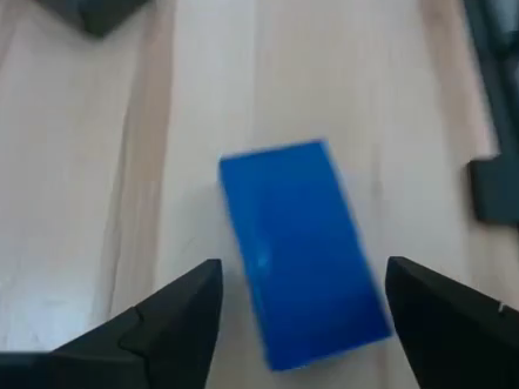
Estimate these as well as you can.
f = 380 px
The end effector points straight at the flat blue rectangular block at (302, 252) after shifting 0.2 cm left and 0.6 cm up.
